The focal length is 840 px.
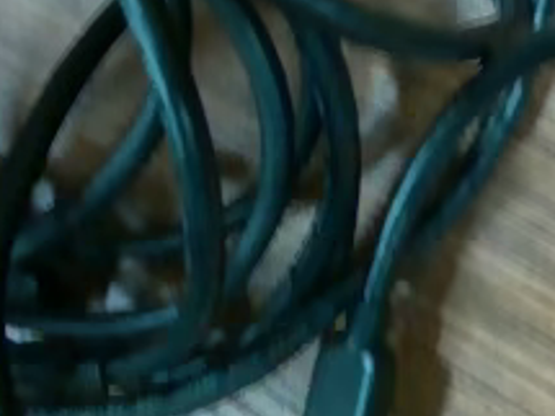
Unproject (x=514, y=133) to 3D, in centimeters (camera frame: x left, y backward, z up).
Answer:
(-4.3, -14.6, 1.3)

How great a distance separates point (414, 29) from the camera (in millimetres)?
124

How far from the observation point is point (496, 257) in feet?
0.485

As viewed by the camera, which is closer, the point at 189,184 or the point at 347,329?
the point at 189,184

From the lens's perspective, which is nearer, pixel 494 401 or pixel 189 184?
pixel 189 184

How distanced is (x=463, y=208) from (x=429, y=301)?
1.9 cm

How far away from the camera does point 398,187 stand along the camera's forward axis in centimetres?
14.1

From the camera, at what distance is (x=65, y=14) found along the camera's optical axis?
0.189 m

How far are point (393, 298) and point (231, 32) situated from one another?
0.059 m

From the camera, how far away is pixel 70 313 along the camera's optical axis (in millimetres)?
166

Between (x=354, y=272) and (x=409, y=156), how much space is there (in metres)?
0.024

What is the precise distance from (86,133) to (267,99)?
6.3 cm

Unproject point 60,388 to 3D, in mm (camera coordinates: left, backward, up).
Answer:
(39, -162, -33)

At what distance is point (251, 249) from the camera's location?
147 millimetres

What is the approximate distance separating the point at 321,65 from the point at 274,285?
0.052 m

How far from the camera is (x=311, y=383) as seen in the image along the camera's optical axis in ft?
0.504

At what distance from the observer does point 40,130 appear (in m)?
0.157

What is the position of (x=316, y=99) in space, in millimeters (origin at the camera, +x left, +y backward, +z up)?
(-7, -142, 18)

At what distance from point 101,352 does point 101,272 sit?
0.078ft

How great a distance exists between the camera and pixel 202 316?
13.7 centimetres
